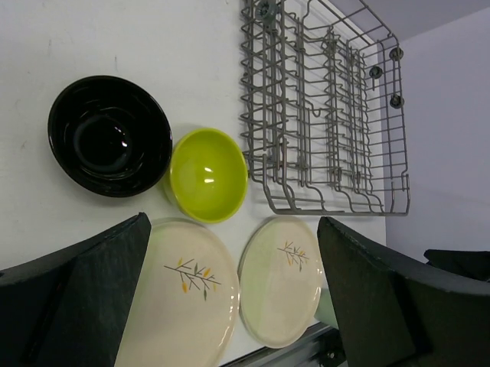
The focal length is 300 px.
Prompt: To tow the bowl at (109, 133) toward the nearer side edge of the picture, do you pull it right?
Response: No.

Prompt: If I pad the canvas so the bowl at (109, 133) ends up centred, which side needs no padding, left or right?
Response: Right.

